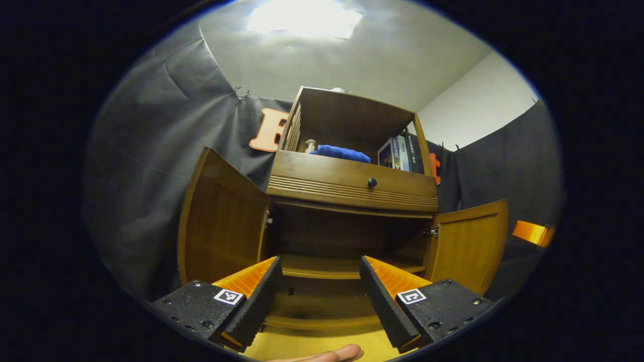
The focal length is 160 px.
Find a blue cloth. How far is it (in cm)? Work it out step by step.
Location: (332, 151)
Opposite edges: (317, 149), (369, 157)
Size in pixels = sqrt((369 - 317)^2 + (157 - 149)^2) = 53 px
Physical size: about 15.8 cm
Depth = focal length * physical size / size in pixels = 160 * 15.8 / 53 = 47.7 cm
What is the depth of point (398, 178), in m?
0.42
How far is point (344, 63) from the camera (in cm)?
128.9
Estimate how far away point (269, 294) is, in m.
0.09
